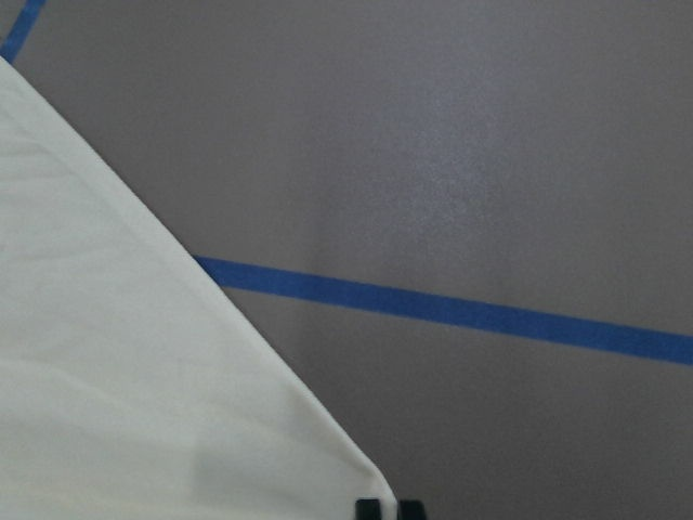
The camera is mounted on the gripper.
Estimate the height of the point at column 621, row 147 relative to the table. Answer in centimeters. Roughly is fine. Around 0cm.
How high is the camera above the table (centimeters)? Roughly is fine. Around 18cm.
